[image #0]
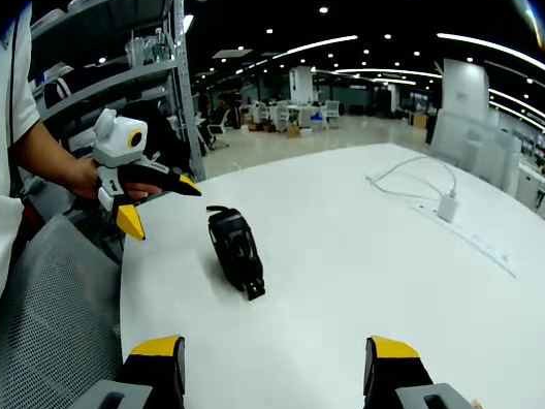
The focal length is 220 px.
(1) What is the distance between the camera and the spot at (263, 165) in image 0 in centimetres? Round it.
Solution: 66cm.
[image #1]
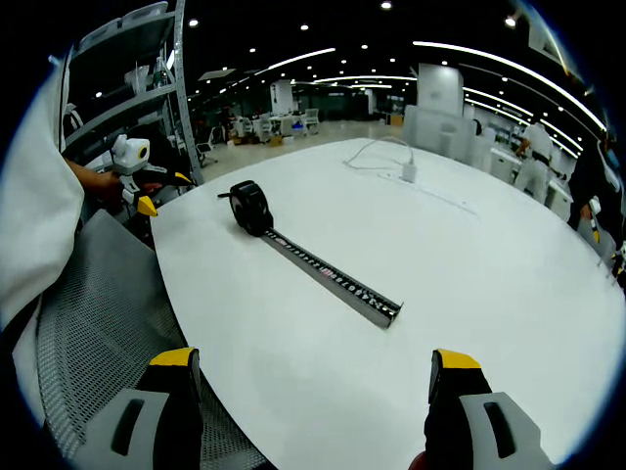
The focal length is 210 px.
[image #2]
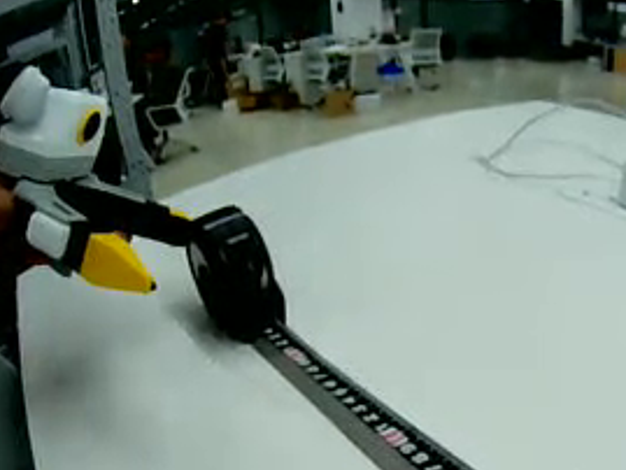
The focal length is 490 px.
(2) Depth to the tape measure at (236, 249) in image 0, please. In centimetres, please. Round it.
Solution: 25cm.
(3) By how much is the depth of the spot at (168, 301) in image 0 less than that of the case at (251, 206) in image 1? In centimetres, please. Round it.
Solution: 7cm.
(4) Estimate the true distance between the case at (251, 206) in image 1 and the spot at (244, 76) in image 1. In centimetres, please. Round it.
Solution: 595cm.
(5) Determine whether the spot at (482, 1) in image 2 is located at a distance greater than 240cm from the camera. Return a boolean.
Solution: True
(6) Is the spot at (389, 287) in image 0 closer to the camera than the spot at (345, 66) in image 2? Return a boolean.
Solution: True
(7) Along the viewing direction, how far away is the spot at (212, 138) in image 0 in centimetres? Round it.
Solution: 395cm.
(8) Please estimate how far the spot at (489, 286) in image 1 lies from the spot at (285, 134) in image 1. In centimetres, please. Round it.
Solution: 444cm.
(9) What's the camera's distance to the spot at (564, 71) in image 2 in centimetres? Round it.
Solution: 484cm.
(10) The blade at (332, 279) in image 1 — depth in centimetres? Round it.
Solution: 25cm.
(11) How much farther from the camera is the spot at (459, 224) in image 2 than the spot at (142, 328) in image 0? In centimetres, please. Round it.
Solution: 25cm.
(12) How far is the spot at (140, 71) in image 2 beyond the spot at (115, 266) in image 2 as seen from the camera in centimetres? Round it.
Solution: 472cm.
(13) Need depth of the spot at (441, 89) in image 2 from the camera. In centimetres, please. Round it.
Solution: 443cm.
